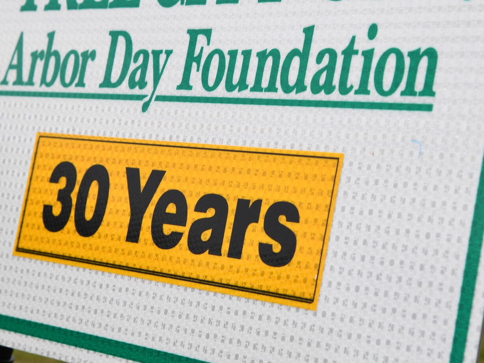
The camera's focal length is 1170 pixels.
Input: Whats the length of the yellow rectangle panel
Measure in metres. Number only.
Output: 0.33
Input: How far off is the yellow rectangle panel from whoever took this picture? Measure in metres. Number only.
Output: 1.28
